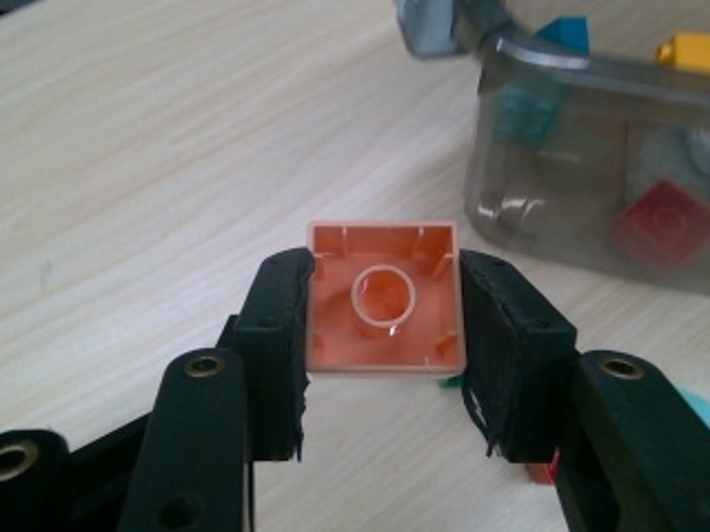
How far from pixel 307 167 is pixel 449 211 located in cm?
8.1

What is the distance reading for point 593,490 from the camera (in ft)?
0.222

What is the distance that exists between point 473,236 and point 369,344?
152mm

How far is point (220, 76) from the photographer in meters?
0.297

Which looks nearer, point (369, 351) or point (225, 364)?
point (225, 364)

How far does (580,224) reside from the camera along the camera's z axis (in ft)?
0.686

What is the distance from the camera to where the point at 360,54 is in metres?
0.298

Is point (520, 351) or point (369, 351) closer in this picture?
point (520, 351)

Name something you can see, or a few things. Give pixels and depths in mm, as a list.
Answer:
- orange brick (382, 298): 112 mm

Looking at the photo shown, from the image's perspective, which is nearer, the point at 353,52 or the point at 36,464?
the point at 36,464

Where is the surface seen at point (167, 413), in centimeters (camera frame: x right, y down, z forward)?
(-2.4, 1.9, 6.1)

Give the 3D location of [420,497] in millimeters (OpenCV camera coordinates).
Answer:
(26, 94, 196)

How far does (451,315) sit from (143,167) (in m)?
0.231

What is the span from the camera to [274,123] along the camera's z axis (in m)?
0.279

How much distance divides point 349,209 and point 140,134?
0.449 ft

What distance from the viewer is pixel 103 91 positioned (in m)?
0.298

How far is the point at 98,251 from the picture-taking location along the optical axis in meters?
0.251

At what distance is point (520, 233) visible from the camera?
22.5cm
